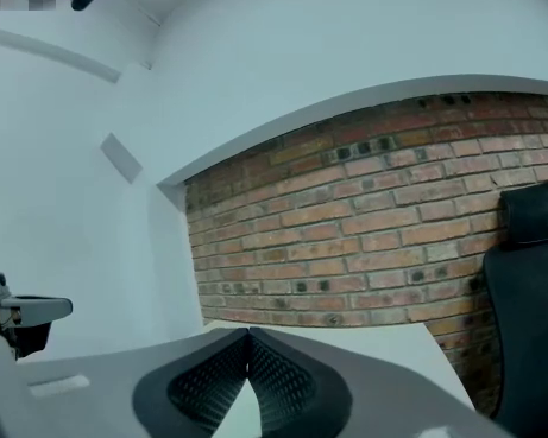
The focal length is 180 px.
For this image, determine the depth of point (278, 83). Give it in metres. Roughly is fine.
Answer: about 0.50 m
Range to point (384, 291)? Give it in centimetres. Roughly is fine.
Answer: about 48 cm
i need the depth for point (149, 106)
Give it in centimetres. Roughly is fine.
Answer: about 75 cm
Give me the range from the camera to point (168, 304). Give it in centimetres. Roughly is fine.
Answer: about 62 cm
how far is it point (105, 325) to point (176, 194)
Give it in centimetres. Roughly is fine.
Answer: about 67 cm
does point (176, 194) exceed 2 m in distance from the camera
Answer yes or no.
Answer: no
